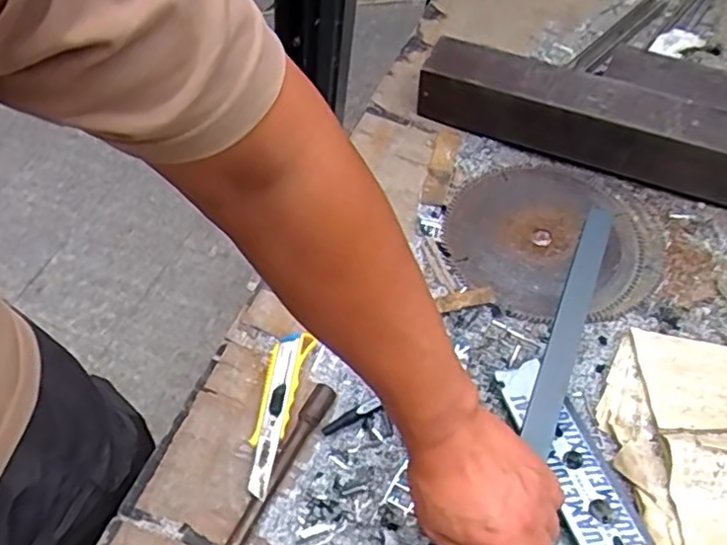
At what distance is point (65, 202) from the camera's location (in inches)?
70.35

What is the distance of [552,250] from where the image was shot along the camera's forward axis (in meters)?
0.81

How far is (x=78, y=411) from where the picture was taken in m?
0.62

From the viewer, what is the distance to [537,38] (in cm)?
105.0

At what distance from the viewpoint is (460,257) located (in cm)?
79.7

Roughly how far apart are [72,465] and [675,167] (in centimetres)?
77.4

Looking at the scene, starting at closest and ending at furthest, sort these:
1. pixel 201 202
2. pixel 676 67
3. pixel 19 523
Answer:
pixel 201 202 < pixel 19 523 < pixel 676 67

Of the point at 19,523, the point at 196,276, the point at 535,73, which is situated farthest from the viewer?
the point at 196,276

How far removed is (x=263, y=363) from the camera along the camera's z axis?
2.311 ft

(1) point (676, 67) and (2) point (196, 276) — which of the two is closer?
(1) point (676, 67)

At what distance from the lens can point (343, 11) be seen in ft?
2.23

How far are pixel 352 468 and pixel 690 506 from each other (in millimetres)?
320

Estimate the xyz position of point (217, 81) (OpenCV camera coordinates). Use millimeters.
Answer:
(-64, -84, 288)

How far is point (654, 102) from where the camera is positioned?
0.84m

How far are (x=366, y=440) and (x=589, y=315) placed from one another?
0.995 feet

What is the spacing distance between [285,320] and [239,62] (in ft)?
1.55

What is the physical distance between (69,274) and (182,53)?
5.145 feet

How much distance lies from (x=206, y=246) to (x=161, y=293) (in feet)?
0.55

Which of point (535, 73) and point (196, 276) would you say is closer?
point (535, 73)

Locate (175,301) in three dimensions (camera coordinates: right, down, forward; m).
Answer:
(-0.460, 0.071, 1.588)

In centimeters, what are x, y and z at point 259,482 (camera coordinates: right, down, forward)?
(-9.9, 19.9, 61.6)

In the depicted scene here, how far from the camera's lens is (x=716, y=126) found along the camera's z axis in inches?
32.39

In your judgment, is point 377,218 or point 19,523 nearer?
point 377,218
